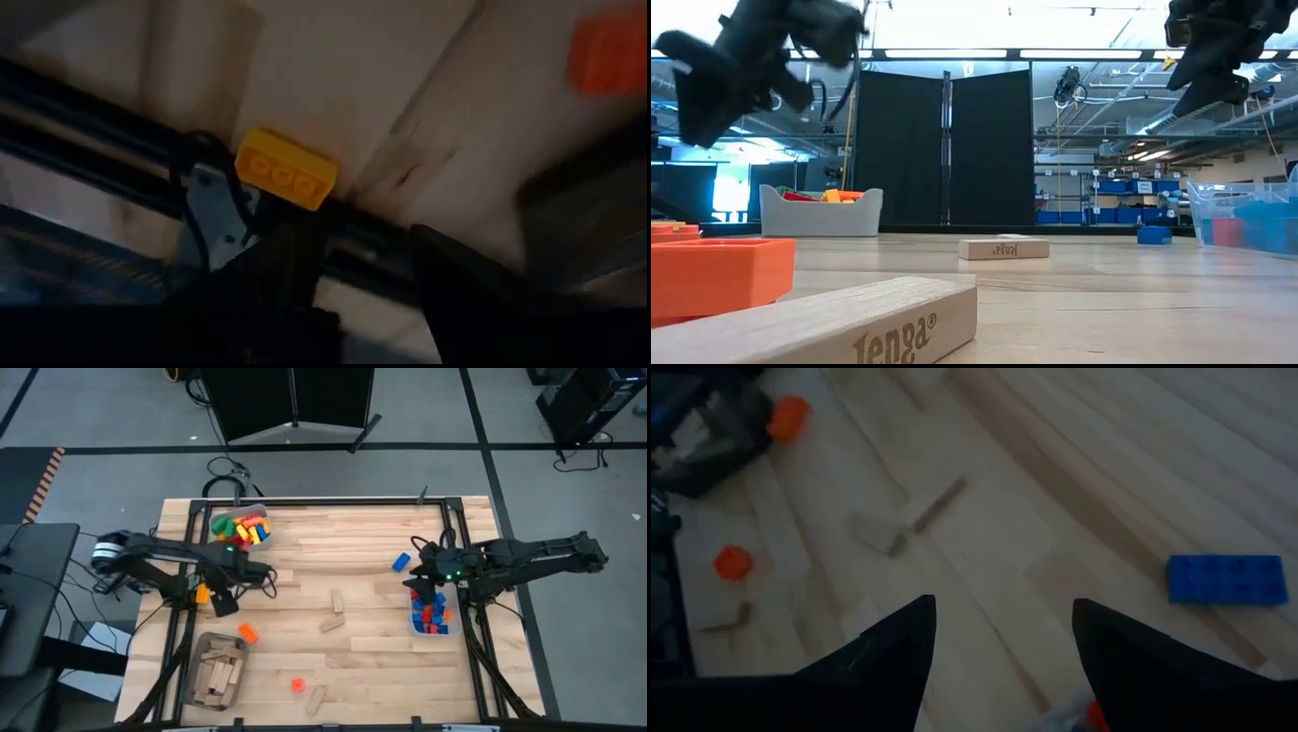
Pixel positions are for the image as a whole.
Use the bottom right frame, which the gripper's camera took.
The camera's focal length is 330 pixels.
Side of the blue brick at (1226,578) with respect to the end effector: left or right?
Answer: Hmm, right.
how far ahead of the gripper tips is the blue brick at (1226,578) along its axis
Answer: It's 0.104 metres.
